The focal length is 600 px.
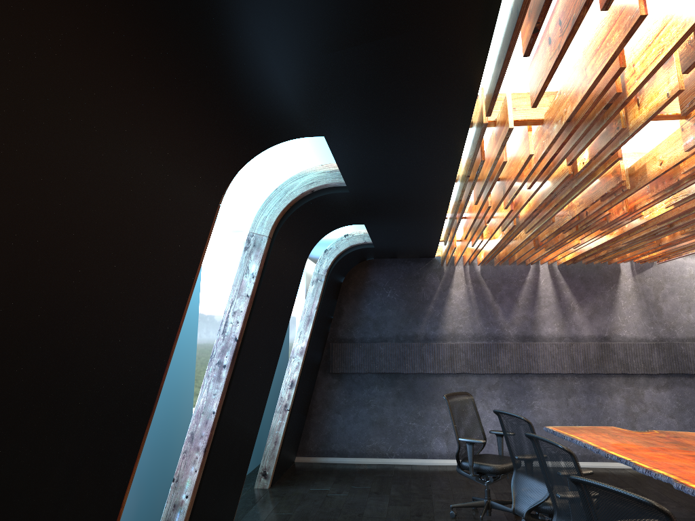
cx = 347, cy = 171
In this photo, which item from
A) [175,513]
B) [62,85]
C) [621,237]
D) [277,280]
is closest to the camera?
[62,85]

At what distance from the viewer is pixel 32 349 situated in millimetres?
2170

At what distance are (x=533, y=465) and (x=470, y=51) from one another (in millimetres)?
3880

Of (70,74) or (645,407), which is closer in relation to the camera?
(70,74)

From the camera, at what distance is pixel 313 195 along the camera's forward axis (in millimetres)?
5108

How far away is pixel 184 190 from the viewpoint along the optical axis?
10.2 ft

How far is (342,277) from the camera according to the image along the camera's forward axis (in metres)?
9.45

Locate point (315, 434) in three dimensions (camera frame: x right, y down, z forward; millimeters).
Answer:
(-495, 4041, 9134)

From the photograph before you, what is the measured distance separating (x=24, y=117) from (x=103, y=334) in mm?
1181

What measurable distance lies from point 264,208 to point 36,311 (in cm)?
291

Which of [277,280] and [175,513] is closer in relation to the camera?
[175,513]

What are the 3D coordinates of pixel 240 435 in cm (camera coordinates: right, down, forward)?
(-97, 240, 542)

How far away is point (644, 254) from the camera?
26.9 feet

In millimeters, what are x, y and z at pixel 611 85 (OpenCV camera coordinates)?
(1156, -378, 2610)

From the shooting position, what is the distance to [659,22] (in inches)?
94.0

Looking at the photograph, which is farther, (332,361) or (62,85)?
(332,361)

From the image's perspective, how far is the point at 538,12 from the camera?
6.77ft

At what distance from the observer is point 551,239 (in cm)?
686

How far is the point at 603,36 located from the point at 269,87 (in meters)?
1.52

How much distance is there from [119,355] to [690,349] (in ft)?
29.0

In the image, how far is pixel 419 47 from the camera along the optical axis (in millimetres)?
2555

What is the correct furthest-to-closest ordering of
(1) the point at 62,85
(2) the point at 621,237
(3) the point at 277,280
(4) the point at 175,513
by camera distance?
1. (2) the point at 621,237
2. (3) the point at 277,280
3. (4) the point at 175,513
4. (1) the point at 62,85

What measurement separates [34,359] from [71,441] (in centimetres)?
61
